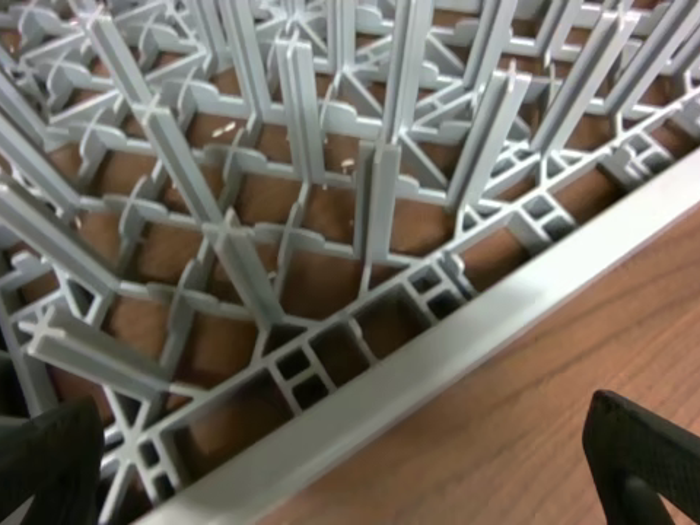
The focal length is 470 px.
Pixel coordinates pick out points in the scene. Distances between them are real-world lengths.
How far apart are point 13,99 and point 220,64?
0.108 metres

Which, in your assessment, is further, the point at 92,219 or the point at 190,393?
the point at 92,219

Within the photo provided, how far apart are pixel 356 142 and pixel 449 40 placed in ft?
0.286

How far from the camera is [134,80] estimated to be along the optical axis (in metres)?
0.202

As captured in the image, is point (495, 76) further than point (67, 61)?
No

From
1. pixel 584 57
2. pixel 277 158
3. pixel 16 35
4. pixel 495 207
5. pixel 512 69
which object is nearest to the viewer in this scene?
pixel 512 69

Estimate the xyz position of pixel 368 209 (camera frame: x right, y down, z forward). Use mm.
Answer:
(7, -20, 175)

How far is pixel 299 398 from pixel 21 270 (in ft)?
0.457

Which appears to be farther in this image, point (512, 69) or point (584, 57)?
point (584, 57)

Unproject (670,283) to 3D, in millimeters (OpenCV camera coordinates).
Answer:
(151, 10, 224)

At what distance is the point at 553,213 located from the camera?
0.724 feet

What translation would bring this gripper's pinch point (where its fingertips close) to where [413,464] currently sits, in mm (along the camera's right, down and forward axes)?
(27, 47, 97)

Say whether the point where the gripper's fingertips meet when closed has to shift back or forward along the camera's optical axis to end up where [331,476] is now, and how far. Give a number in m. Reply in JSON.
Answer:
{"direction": "forward", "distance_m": 0.095}

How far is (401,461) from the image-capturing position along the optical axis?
19.2 centimetres

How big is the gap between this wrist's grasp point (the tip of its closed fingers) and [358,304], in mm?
110

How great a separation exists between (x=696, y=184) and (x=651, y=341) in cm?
7.4

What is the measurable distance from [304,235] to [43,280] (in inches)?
4.94

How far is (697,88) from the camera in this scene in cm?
25.1

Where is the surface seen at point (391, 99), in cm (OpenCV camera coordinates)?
(2.0, -7.8, 22.6)

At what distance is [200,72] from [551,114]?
184 millimetres

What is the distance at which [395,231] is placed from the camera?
23.1cm

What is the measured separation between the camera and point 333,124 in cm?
25.0

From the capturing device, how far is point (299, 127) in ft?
0.649

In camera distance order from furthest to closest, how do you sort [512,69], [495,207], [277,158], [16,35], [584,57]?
[16,35]
[277,158]
[495,207]
[584,57]
[512,69]

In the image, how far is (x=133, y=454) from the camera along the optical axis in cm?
17.9

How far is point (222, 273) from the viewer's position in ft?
0.728

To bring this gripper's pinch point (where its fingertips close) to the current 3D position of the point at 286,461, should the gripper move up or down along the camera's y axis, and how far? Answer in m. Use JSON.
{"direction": "down", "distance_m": 0.035}
